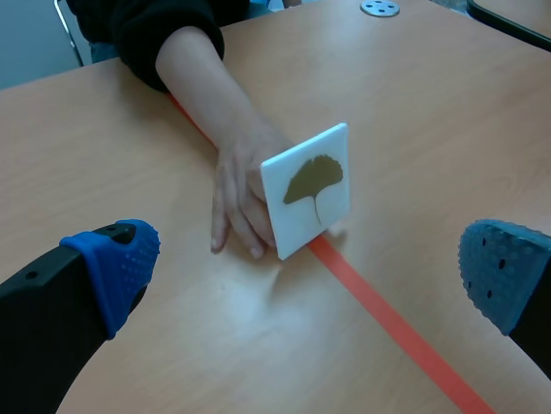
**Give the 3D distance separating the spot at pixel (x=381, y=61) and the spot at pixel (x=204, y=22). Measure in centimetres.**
30.0 centimetres

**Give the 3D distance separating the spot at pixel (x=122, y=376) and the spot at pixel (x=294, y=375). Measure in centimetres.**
13.4 centimetres

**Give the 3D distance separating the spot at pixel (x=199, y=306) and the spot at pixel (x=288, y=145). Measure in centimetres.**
17.8 centimetres

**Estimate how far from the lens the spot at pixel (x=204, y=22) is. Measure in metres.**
0.472 metres

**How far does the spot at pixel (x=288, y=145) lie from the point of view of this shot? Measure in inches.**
15.3 inches

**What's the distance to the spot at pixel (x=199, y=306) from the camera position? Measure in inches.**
13.0 inches

